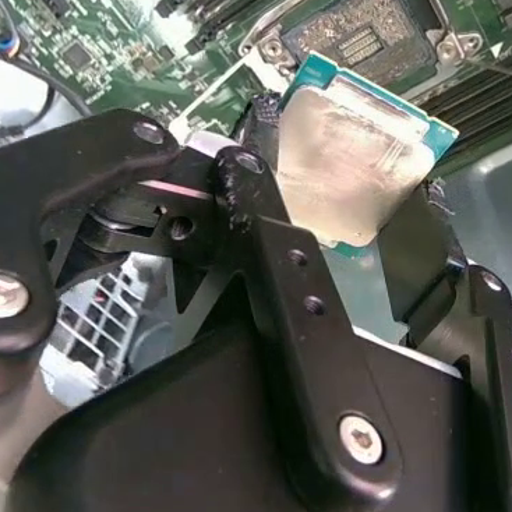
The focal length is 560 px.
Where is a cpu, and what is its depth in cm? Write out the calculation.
Pixel: (350, 172)
Edge pixels: (278, 123), (407, 196)
Apparent size = sqrt((407 - 278)^2 + (196 - 123)^2) = 148 px
Physical size ≈ 4.1 cm
Depth = focal length * physical size / apparent size = 560 * 4.1 / 148 = 15.5 cm
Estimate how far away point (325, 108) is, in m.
0.137
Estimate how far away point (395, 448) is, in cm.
6.4
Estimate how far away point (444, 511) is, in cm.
6.7
